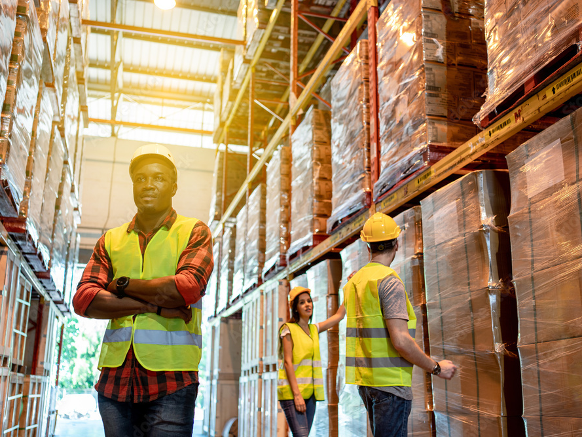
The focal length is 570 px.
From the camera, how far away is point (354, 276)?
324 cm

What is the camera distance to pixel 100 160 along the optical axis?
19.2 meters

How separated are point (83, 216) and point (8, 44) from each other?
50.7 feet

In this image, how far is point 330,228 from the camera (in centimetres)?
584

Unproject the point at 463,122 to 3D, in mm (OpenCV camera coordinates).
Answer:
(1245, -693, 4088)

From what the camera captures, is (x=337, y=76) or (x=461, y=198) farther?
(x=337, y=76)

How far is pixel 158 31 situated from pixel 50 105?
642 cm

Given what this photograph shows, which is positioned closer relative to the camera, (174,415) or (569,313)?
(174,415)

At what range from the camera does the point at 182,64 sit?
60.0 feet

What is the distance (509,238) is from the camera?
320cm

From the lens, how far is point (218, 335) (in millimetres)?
12493

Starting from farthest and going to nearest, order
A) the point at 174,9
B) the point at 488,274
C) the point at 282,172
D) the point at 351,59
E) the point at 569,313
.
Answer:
the point at 174,9 > the point at 282,172 > the point at 351,59 > the point at 488,274 > the point at 569,313

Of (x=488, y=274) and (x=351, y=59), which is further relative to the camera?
(x=351, y=59)

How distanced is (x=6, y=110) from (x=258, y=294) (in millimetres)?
5115

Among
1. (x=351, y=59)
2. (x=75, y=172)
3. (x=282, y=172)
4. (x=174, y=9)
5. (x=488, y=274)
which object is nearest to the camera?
(x=488, y=274)

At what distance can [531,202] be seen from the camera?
2815mm

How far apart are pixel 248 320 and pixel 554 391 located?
7325 mm

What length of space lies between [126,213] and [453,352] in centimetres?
1702

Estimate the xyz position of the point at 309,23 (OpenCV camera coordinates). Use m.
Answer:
(0.26, -2.80, 8.18)

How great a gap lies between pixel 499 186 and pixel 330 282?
2708 mm

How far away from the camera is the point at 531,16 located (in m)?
2.97

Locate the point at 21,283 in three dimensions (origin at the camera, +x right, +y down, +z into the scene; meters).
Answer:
(-3.29, 0.79, 7.02)

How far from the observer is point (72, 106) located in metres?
9.18
